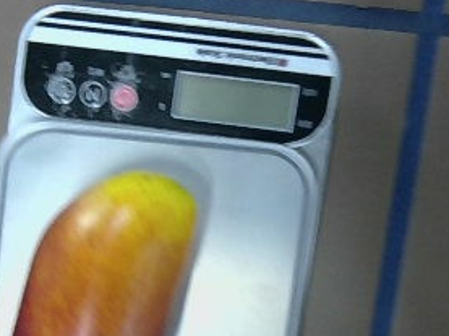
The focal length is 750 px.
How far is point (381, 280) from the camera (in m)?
0.362
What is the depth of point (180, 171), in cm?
32.8
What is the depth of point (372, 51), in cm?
35.4
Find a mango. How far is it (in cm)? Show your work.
Location: (107, 275)
Endpoints: (26, 285), (167, 328)
Size in the image = sqrt((167 - 26)^2 + (328 - 285)^2) = 147 px
Physical size: about 5.7 cm
Distance = focal length * physical size / size in the image = 750 * 5.7 / 147 = 29.1 cm
